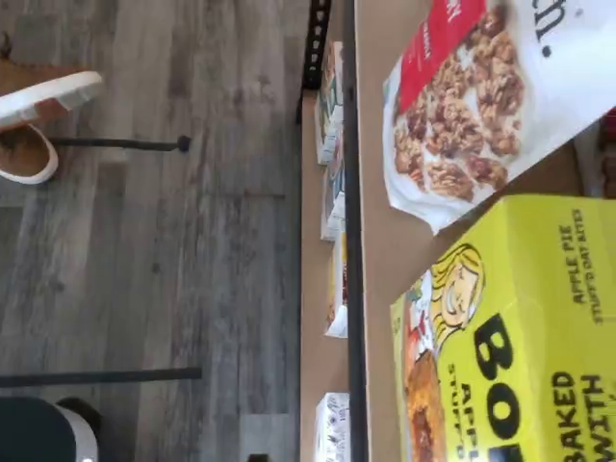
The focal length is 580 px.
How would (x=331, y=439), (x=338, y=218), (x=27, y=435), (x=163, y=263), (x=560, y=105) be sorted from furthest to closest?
1. (x=163, y=263)
2. (x=338, y=218)
3. (x=331, y=439)
4. (x=27, y=435)
5. (x=560, y=105)

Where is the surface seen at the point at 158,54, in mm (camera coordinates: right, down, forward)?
(-347, -411, 1284)

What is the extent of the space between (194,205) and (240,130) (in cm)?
19.6

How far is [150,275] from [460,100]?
0.894 m

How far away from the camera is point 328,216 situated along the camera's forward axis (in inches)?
38.66

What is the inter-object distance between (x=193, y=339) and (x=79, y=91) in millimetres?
486

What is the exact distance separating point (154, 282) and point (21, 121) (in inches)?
14.82

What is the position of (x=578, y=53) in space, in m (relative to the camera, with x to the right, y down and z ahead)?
(0.100, -0.072, 0.223)

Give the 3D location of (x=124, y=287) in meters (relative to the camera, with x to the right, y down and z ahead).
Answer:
(-0.353, 0.084, 1.074)

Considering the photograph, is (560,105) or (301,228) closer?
(560,105)

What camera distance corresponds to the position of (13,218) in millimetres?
1109

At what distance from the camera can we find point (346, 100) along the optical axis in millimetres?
440

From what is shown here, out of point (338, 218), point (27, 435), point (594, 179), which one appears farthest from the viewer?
point (338, 218)

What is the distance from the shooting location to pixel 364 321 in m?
0.350

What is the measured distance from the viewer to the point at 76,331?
103.6cm

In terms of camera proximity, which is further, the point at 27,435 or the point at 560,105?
the point at 27,435

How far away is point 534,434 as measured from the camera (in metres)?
0.180

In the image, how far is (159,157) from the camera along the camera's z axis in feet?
3.882

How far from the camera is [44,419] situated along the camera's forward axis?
2.184 ft

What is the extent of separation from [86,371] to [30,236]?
0.285 meters

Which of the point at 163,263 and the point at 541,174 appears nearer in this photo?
the point at 541,174

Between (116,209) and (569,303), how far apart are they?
1.055 m

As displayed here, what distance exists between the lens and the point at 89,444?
2.356 ft
